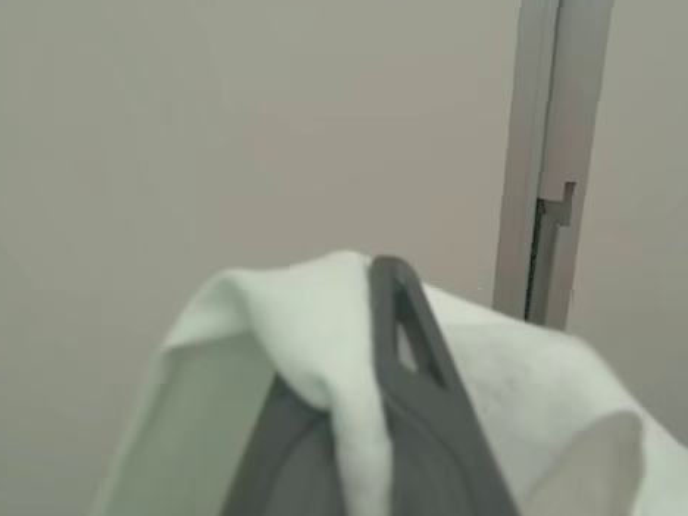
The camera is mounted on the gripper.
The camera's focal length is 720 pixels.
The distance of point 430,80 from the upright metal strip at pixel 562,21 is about 10.3 centimetres.
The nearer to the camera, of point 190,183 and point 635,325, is point 190,183.
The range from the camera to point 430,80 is 48.2 centimetres.
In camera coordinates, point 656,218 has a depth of 54.4 centimetres.
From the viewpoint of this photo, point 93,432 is 52.3 centimetres away.
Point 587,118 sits 51.3 centimetres from the camera.
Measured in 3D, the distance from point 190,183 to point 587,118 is 28.6 centimetres.
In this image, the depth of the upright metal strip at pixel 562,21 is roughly 48.6 centimetres.
